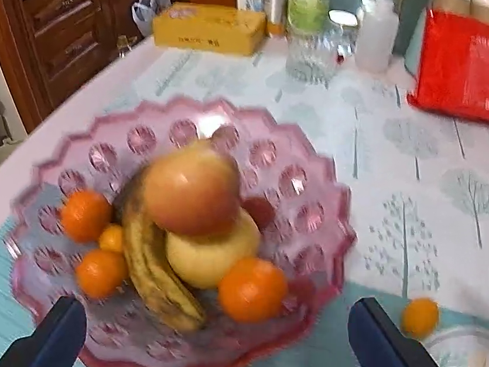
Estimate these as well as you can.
Q: Quick check: width of the small orange at (252, 289)?
A: About 42 millimetres
Q: How far would I have to move to get from the small orange at (252, 289) to the pink bowl at (307, 240) in a straight line?
A: About 80 millimetres
